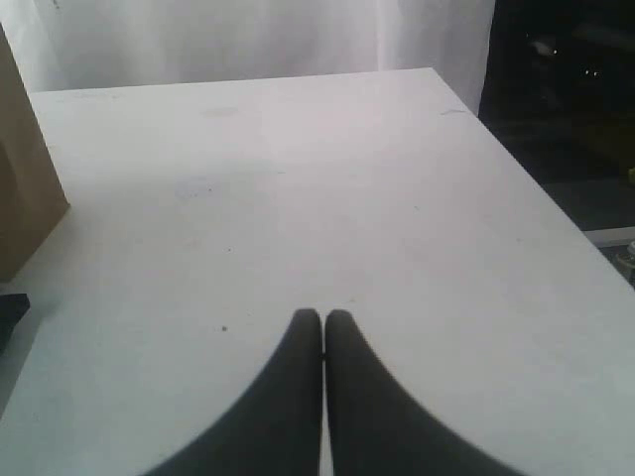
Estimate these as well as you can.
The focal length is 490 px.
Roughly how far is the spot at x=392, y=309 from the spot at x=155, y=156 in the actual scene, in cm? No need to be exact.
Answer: 33
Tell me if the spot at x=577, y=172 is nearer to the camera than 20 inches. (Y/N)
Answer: N
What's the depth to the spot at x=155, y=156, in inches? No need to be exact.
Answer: 22
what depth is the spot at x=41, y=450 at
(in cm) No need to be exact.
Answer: 27
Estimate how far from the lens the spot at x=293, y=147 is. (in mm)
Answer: 561
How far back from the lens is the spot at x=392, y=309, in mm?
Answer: 354
